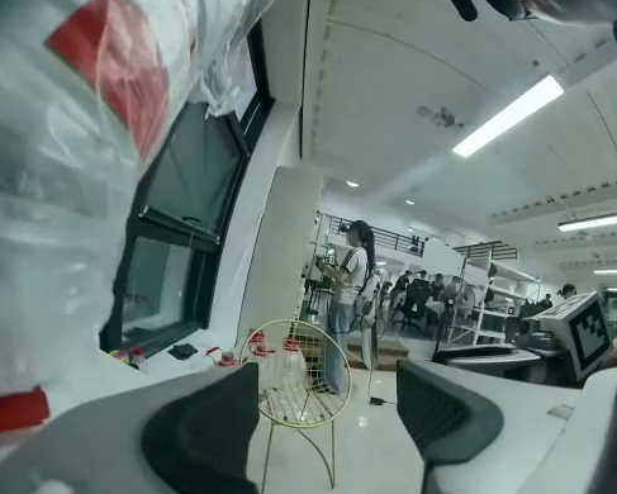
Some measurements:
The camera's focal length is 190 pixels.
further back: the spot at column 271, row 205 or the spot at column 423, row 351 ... The spot at column 423, row 351
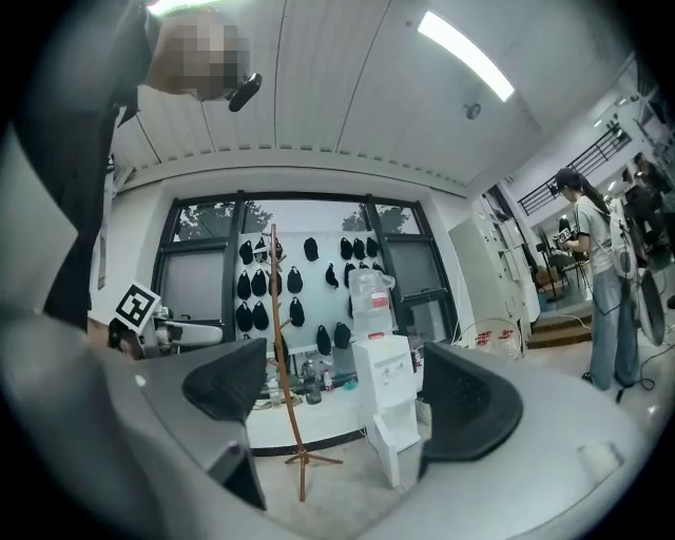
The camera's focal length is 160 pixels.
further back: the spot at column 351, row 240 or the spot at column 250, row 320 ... The spot at column 351, row 240
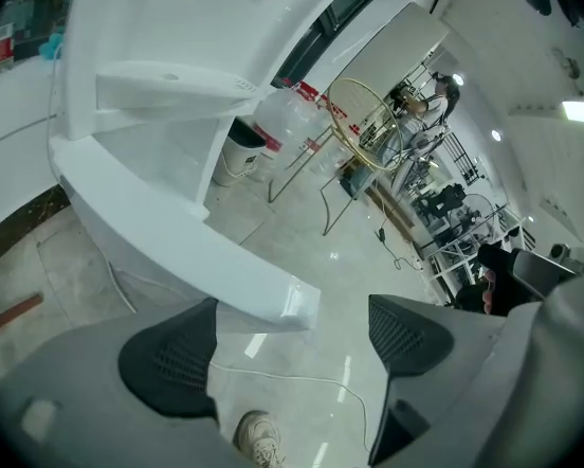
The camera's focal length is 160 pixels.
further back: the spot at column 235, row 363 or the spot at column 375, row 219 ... The spot at column 375, row 219
